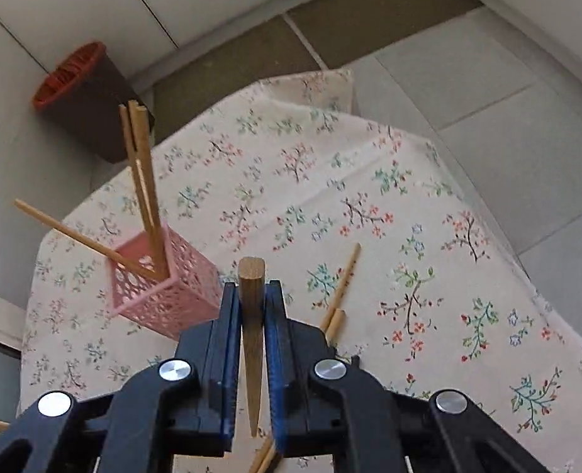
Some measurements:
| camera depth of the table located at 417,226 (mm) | 358 |
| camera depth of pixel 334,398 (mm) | 78 |
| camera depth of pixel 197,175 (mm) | 492 |
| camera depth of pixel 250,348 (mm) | 135 |
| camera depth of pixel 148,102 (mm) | 1139 |
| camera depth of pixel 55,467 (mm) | 50 |
